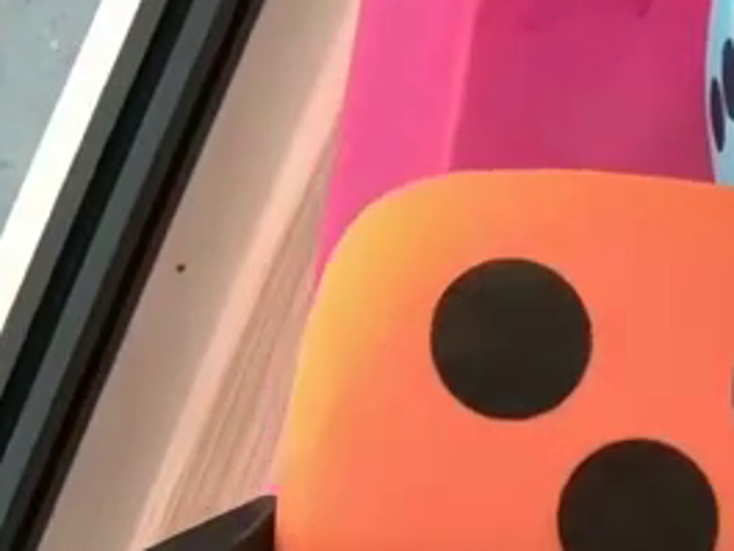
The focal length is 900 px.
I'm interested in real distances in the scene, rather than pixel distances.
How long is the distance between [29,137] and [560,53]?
108.1 cm

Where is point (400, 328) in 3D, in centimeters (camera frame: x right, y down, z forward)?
(0.4, 0.6, 9.7)

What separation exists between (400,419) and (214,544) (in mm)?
22

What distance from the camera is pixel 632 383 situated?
0.300ft

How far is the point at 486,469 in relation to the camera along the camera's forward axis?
0.302 ft

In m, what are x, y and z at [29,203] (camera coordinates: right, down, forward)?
(-0.086, -0.018, 0.258)

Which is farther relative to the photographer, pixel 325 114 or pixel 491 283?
pixel 325 114

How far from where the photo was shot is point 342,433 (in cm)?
9.5

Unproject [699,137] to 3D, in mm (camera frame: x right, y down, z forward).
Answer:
(87, -37, 227)

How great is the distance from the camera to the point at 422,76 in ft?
0.808

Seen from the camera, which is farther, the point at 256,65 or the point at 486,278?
the point at 256,65

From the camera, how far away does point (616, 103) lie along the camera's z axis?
233mm

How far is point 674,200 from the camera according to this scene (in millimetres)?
95

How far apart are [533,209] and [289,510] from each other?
0.137ft

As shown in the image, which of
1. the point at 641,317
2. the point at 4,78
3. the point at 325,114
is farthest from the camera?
the point at 4,78

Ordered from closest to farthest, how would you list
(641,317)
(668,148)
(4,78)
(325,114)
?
(641,317) < (668,148) < (325,114) < (4,78)

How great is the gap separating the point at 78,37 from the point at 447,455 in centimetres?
121.9

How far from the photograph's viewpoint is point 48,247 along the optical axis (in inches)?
9.74

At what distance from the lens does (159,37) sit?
0.818 ft

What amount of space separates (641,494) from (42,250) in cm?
19.4

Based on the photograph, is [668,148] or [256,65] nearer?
[668,148]

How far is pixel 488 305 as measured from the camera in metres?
0.096
